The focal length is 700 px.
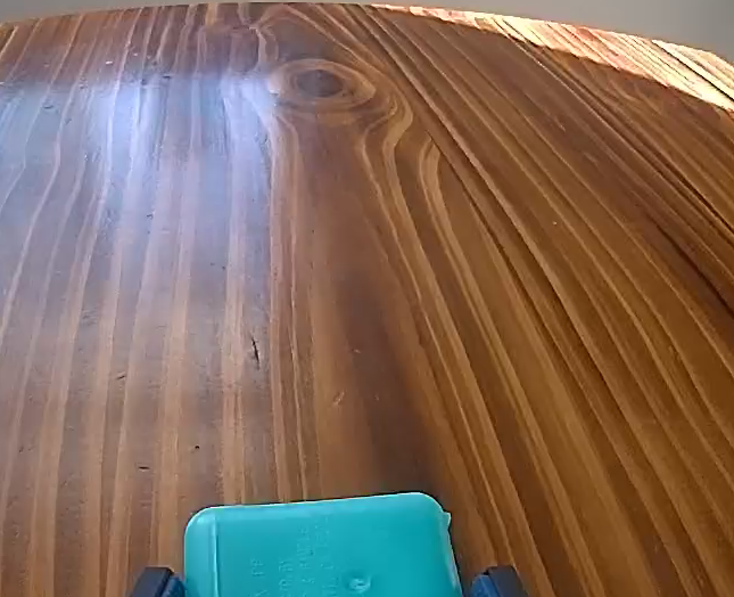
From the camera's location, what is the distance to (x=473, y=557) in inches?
6.68

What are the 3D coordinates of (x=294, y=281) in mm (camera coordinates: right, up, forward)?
(-26, 6, 249)

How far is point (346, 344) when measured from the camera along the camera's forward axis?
0.743 feet

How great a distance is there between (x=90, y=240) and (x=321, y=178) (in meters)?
0.11

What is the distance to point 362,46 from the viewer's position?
0.46 metres

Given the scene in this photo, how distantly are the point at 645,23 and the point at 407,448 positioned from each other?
3.998 ft

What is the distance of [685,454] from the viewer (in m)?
0.21

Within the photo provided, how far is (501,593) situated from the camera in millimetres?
103

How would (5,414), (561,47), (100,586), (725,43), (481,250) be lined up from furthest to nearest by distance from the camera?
(725,43)
(561,47)
(481,250)
(5,414)
(100,586)

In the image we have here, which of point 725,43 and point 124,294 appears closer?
point 124,294

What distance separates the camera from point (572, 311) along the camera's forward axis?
25.6 centimetres

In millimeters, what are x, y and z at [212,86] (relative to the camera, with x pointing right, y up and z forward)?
(-87, 125, 385)

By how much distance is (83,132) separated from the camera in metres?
0.33

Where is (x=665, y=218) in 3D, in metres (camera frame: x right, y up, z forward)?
(0.148, 0.044, 0.326)

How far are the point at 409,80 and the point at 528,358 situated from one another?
0.24m

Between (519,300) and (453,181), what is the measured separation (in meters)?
0.09

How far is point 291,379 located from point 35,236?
0.426 ft

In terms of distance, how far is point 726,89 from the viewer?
21.25 inches

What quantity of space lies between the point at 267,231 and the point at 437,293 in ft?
0.23

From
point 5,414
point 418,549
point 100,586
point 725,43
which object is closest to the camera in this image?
point 418,549

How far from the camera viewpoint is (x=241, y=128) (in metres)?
0.34

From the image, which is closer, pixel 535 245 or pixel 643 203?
pixel 535 245

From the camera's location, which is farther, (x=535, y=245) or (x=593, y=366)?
(x=535, y=245)
